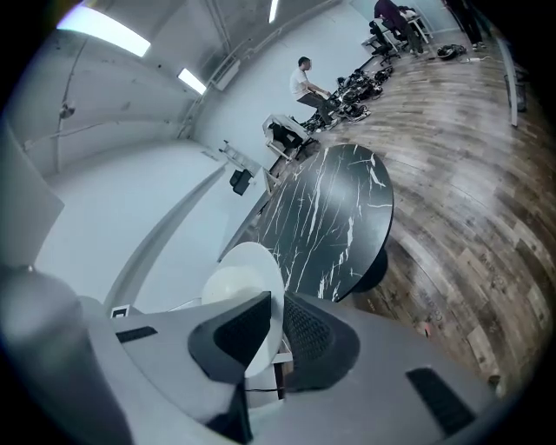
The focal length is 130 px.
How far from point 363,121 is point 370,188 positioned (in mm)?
2194

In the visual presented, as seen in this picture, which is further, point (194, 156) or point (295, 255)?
point (194, 156)

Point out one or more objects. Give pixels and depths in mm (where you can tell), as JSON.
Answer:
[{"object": "table", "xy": [334, 217], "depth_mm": 367}, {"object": "plate", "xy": [247, 286]}]

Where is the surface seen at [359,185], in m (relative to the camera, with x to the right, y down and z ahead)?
(0.235, -0.115, 0.339)

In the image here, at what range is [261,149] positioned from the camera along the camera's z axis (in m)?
3.84

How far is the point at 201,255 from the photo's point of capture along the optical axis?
1.27 m

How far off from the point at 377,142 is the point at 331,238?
5.330 feet

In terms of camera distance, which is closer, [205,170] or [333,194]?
[333,194]

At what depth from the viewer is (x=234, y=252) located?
6.00 inches

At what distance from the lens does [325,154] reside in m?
0.58

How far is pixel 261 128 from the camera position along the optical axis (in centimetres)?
346.7

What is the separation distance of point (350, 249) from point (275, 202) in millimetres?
579

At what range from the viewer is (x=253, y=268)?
0.13 m

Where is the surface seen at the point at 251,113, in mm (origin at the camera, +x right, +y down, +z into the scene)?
(-808, -3350, 3193)

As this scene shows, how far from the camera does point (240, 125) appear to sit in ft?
11.03

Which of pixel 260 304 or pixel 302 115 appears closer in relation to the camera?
pixel 260 304

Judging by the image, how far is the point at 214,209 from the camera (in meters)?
1.94

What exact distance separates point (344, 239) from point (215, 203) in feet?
7.16
